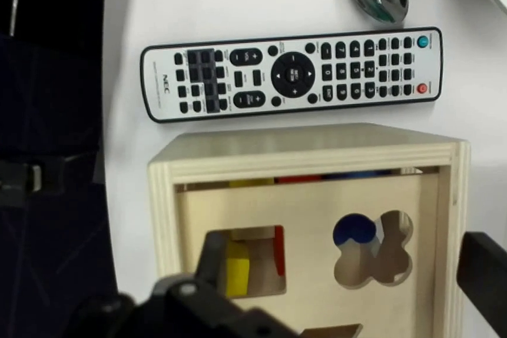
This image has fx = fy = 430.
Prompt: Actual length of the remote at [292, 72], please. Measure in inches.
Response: Roughly 8.0 inches.

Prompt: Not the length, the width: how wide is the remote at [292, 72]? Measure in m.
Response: It measures about 0.047 metres.

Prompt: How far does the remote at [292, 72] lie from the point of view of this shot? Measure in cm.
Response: Approximately 28.2 centimetres.

